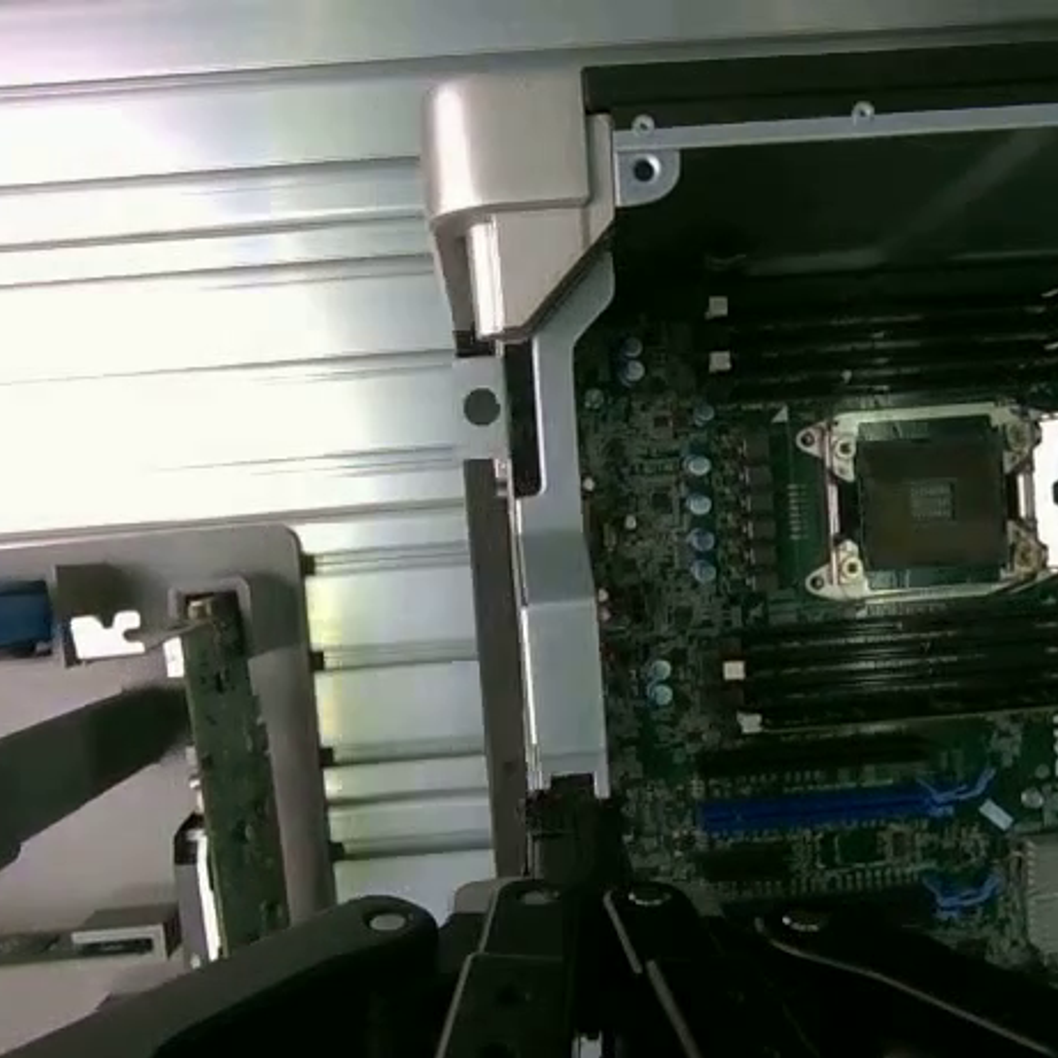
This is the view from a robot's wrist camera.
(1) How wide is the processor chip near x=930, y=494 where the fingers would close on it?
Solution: The processor chip near x=930, y=494 is roughly 5.6 cm across.
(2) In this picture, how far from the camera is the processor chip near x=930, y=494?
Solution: In camera coordinates, the processor chip near x=930, y=494 has a depth of 35.2 cm.
